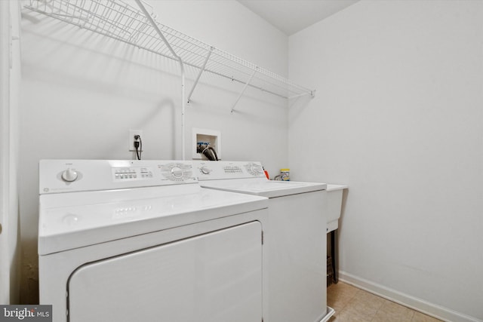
What's the span of the washer control panel at <110, 175> along its longest direction? Answer in millimetres.
=> 588
Of the two, the washer control panel at <110, 175> and the metal support bracket at <200, 73>, which is closest to the camera?
=> washer control panel
